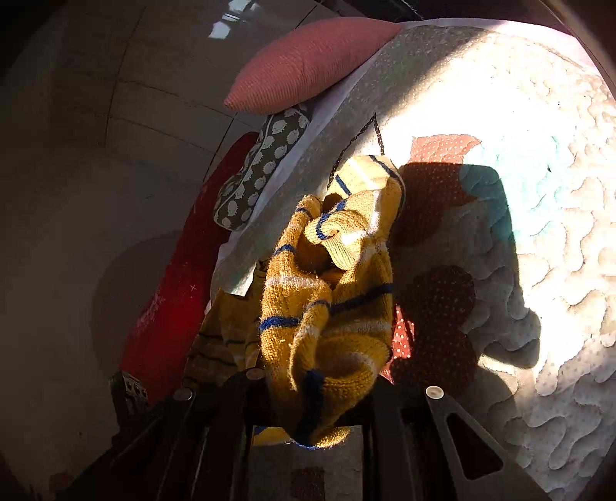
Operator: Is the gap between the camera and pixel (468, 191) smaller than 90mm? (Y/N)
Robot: N
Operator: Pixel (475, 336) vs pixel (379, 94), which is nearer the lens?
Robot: I'd say pixel (475, 336).
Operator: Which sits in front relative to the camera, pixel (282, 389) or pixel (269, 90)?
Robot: Pixel (282, 389) is the nearer one.
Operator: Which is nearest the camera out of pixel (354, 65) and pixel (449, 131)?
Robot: The closer one is pixel (449, 131).
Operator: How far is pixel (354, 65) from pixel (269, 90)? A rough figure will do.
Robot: It comes to 210mm.
